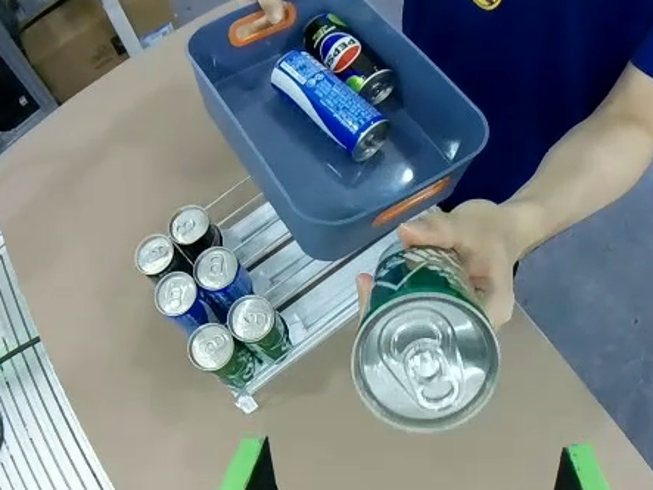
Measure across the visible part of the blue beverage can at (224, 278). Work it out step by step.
Physical size ≈ 4.9 cm
Edge pixels: (205, 292), (241, 266)
Apparent size = sqrt((241 - 205)^2 + (292 - 266)^2) = 44 px
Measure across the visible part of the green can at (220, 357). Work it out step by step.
Physical size ≈ 4.3 cm
Edge pixels: (212, 373), (232, 338)
Apparent size = sqrt((232 - 212)^2 + (373 - 338)^2) = 40 px
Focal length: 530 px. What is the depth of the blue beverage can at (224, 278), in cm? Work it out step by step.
Depth = focal length * physical size / apparent size = 530 * 4.9 / 44 = 59.0 cm
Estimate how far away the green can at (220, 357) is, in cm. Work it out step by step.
Depth = focal length * physical size / apparent size = 530 * 4.3 / 40 = 57.0 cm
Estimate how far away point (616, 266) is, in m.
1.714
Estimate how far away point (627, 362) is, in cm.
161.7
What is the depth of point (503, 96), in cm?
57.4
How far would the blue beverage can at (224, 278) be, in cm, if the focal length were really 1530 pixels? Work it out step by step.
Depth = focal length * physical size / apparent size = 1530 * 4.9 / 44 = 170.4 cm
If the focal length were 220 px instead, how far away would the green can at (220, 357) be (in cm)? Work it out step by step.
Depth = focal length * physical size / apparent size = 220 * 4.3 / 40 = 23.6 cm
